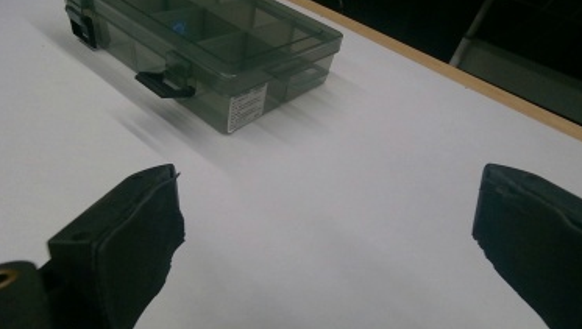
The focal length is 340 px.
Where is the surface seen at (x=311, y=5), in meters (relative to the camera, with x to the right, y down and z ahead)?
(0.032, -0.253, 0.532)

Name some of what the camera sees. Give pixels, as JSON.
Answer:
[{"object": "box", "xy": [198, 33]}]

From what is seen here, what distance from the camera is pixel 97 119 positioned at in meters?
0.22

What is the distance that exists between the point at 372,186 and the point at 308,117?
7.8 centimetres

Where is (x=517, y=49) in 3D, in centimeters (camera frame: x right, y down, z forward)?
(97.1, -49.6, 142.0)

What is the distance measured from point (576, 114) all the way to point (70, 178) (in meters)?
1.82

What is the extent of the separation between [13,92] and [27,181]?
0.08 metres

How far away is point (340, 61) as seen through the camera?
0.35 m

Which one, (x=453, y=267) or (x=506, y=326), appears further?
(x=453, y=267)

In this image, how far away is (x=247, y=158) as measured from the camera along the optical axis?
0.719 ft

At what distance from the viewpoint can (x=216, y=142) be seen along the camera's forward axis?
0.734ft

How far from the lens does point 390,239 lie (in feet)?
0.64

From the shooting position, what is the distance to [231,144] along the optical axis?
0.23 metres

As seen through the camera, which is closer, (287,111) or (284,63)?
(284,63)

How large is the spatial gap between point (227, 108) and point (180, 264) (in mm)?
98

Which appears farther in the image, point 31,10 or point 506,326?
point 31,10

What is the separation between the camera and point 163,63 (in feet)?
0.75

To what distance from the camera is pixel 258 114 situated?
0.25 metres
